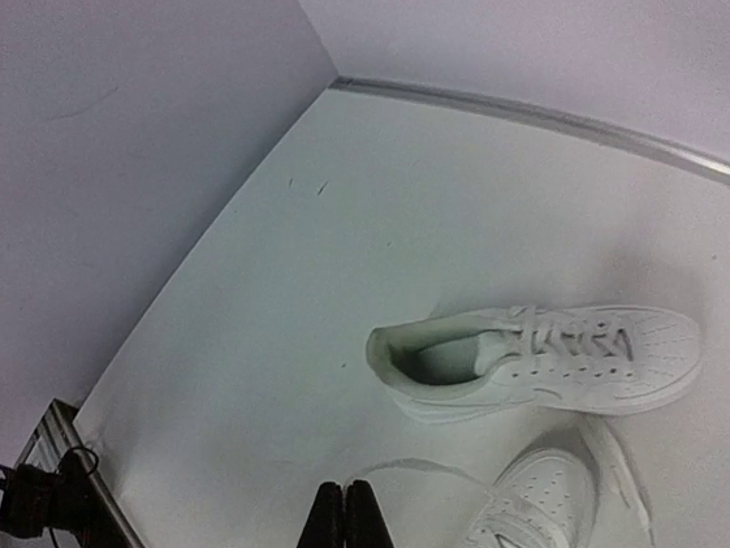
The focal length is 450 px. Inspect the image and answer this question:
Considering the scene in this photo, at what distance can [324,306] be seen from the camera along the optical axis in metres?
0.509

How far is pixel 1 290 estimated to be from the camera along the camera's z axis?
46.9cm

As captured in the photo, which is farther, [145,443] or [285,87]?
[285,87]

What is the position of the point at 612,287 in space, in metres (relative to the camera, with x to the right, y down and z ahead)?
(0.240, 0.013, 0.390)

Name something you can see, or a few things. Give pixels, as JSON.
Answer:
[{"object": "thin lace", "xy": [424, 465]}]

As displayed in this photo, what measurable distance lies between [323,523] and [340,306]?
427 millimetres

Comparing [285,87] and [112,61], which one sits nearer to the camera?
[112,61]

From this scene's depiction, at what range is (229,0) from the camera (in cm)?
58.1

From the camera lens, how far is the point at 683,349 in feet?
0.944

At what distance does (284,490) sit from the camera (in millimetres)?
413

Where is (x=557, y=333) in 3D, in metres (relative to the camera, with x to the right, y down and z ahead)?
(0.137, 0.043, 0.299)

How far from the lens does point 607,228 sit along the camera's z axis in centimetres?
42.1

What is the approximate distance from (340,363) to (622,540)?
12.76 inches

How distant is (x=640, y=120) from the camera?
18.02 inches

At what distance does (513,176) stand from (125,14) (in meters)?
0.549

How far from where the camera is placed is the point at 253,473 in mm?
434

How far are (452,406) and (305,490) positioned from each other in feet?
0.608

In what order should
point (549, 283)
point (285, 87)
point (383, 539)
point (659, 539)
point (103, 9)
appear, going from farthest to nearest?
point (285, 87) → point (103, 9) → point (549, 283) → point (659, 539) → point (383, 539)
